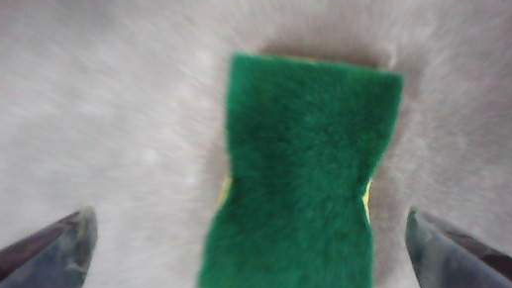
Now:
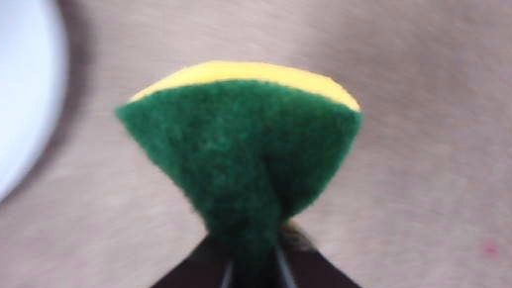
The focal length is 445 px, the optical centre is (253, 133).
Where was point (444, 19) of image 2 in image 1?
out of view
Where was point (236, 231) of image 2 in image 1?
on the gripper
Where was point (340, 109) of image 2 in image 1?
moved
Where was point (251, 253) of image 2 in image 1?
on the gripper
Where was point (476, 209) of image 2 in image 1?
out of view
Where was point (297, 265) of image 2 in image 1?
on the gripper
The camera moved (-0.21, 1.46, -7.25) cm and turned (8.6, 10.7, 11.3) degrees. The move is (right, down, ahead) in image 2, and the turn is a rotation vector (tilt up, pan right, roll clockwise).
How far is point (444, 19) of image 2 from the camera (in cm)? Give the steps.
Match in image 1: out of view, so can't triangulate
Depth ≈ 29.2 cm
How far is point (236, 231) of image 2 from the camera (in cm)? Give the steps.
Match in image 1: it moves with the camera, so can't triangulate
Depth ≈ 10.1 cm
